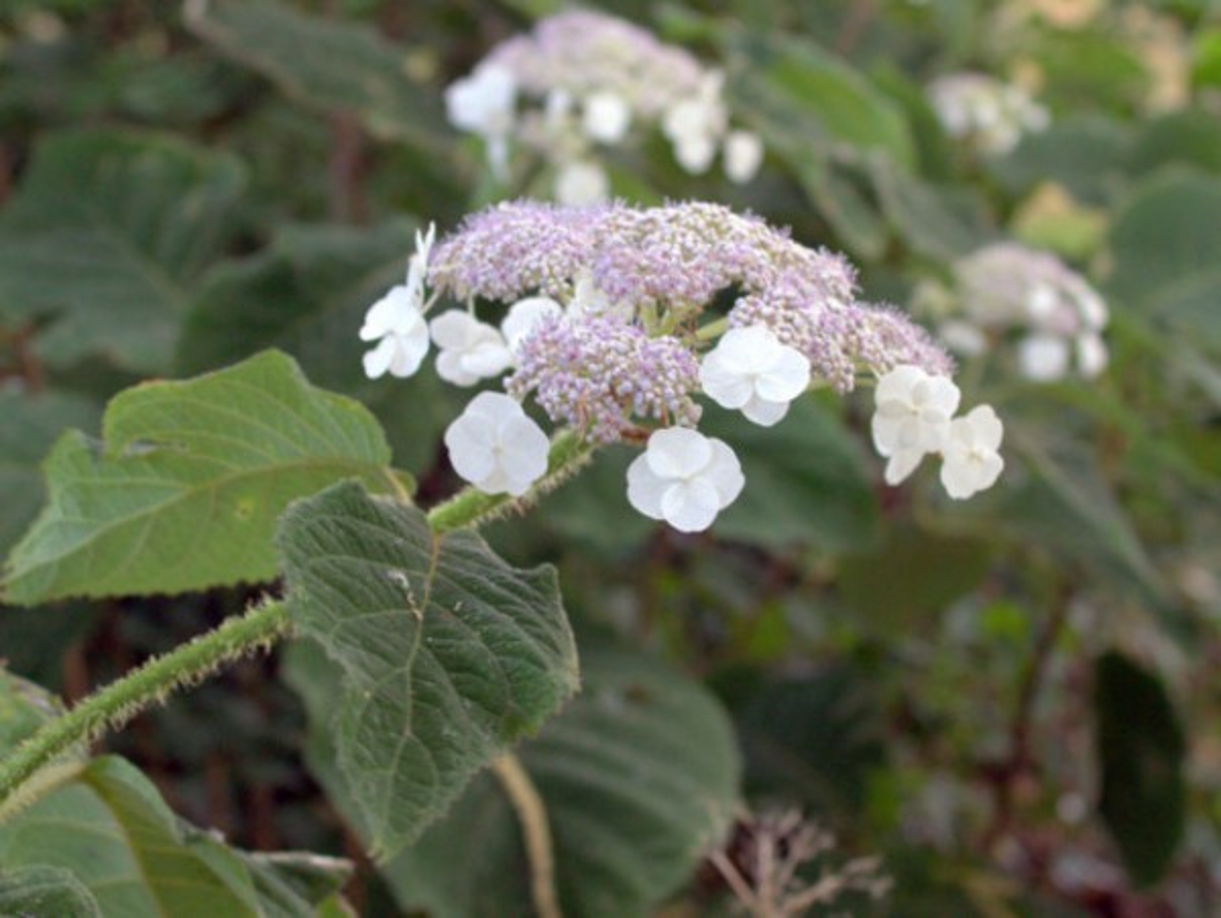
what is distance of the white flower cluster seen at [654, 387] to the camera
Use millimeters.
543
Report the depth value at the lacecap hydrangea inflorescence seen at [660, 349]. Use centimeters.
54.7
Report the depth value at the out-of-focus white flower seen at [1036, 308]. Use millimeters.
1026
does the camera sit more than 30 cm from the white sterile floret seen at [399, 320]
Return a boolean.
true
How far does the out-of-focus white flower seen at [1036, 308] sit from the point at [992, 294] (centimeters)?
3.6
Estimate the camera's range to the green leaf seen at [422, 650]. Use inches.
21.6
